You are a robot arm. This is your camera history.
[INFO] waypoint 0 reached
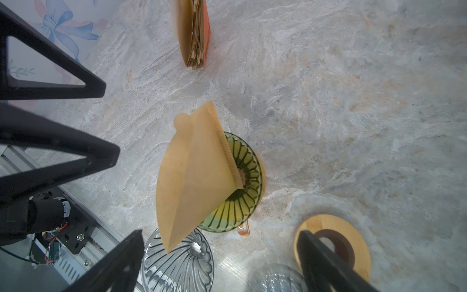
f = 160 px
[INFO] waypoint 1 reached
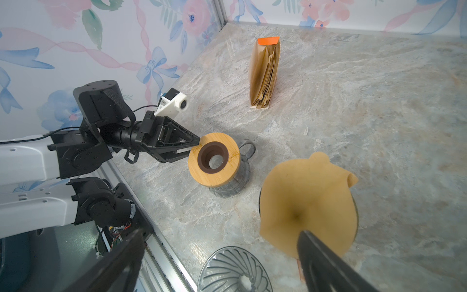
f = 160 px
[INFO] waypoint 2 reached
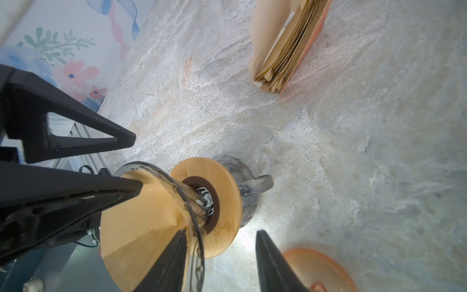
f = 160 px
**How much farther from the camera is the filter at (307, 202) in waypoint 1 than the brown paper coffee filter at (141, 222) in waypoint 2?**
5.2 centimeters

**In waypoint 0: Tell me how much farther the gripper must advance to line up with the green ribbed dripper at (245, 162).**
approx. 8.9 centimeters

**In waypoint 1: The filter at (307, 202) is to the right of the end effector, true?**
yes

